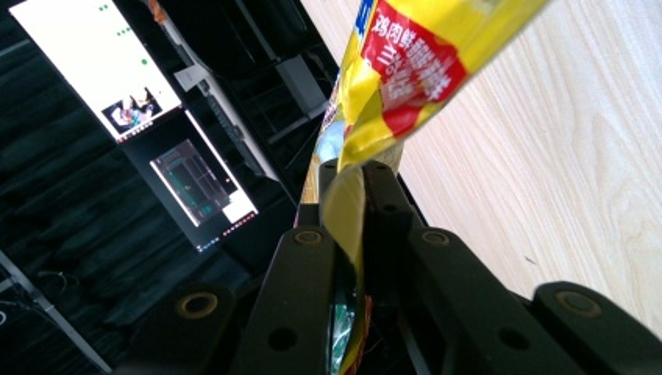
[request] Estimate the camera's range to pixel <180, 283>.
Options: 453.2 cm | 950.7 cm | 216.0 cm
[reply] 216.0 cm
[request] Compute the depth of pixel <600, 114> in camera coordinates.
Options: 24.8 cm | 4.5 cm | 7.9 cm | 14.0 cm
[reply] 24.8 cm
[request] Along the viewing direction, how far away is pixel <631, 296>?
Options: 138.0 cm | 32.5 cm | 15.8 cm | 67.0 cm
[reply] 32.5 cm
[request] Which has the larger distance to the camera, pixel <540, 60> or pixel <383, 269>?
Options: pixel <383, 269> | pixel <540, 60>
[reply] pixel <540, 60>
